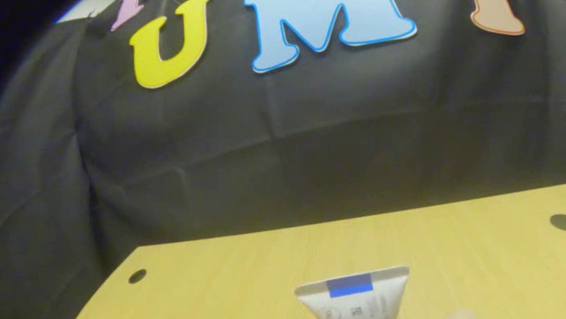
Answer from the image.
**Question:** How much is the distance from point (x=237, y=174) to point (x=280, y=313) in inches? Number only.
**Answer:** 16.1

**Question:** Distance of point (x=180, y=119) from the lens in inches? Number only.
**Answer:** 25.3

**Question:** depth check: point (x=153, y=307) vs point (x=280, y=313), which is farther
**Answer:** point (x=153, y=307)

